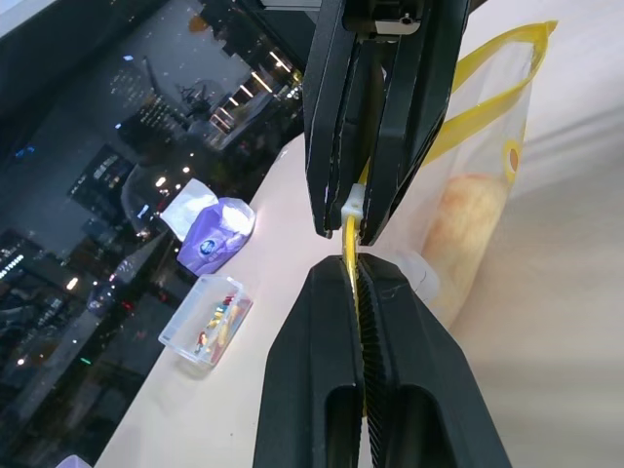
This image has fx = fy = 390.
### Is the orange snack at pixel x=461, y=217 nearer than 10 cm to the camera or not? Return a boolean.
false

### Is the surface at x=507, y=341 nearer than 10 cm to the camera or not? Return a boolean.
false

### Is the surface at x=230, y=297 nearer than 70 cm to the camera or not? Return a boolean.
true

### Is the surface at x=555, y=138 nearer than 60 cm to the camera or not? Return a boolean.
true

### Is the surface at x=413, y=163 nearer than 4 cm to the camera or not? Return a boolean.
false

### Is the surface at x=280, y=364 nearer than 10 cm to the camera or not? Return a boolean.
true

